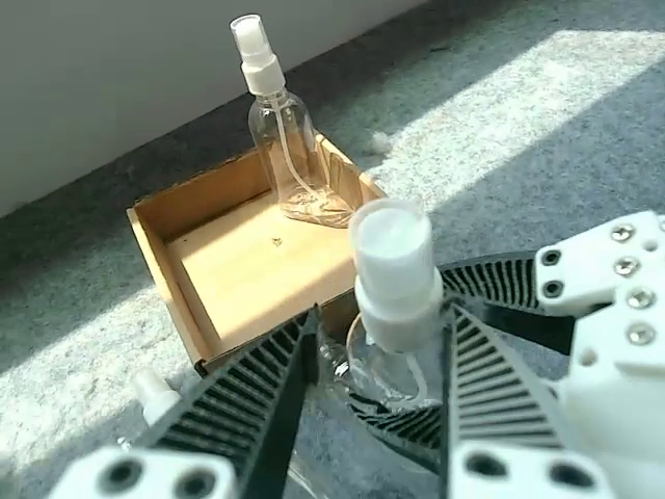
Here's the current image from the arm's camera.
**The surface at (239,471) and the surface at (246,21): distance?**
roughly 25.4 cm

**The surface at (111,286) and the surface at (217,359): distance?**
roughly 14.3 cm

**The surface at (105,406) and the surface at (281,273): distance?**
roughly 13.5 cm

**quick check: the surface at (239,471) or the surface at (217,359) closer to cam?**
the surface at (239,471)

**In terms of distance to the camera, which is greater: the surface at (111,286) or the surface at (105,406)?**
the surface at (111,286)

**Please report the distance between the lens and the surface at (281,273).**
roughly 32.9 cm

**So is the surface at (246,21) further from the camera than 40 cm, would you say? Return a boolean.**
false

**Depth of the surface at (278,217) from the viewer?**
roughly 36.6 cm

